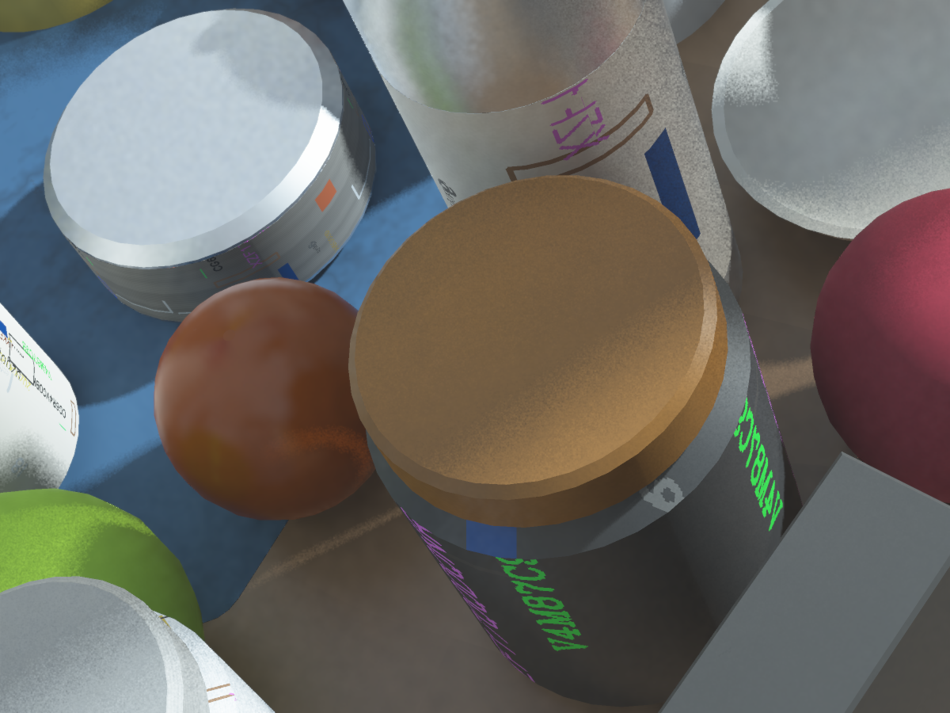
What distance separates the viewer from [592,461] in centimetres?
33.4

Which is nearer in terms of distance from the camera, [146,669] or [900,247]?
[146,669]

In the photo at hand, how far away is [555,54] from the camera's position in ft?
1.19

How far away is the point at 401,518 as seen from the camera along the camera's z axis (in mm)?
457

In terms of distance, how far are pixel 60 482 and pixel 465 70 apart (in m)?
0.18

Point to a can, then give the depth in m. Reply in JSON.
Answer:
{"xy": [210, 161], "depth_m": 0.488}

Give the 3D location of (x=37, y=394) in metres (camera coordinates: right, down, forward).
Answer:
(-0.109, 0.009, 0.473)

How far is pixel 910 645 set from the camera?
315 mm

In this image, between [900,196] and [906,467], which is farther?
[900,196]

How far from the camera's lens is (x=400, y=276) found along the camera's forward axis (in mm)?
368

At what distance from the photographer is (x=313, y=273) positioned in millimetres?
498

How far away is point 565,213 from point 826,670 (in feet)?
0.34

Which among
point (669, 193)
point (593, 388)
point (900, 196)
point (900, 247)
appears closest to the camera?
point (593, 388)

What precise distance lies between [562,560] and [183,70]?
0.22m

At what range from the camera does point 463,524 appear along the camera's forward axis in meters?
0.35

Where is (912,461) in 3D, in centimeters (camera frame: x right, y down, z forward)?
(8.8, 2.1, 38.3)

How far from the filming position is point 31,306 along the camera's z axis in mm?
528

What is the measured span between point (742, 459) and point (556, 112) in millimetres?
77
